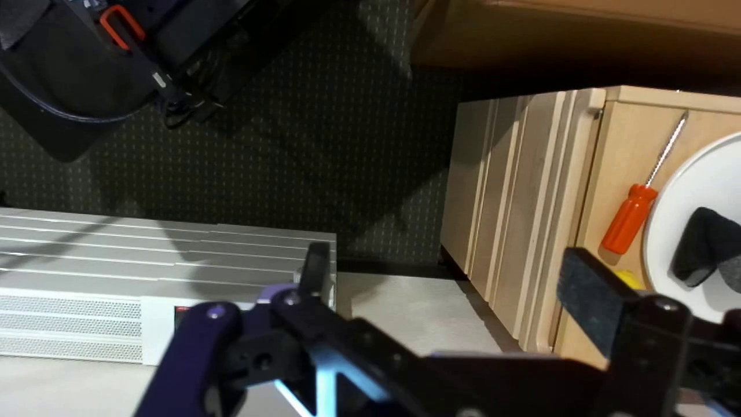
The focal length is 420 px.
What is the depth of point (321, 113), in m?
1.22
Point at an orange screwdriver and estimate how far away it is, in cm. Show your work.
Position in the image: (634, 210)
Opposite edges: (611, 251), (688, 112)
Size in pixels = √((688 − 611)² + (251 − 112)²) = 159 px
Physical size ≈ 19.1 cm
Distance from the camera = focal length × physical size / size in pixels = 420 × 19.1 / 159 = 50.5 cm
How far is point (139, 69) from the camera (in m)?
0.47
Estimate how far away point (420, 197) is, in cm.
129.6
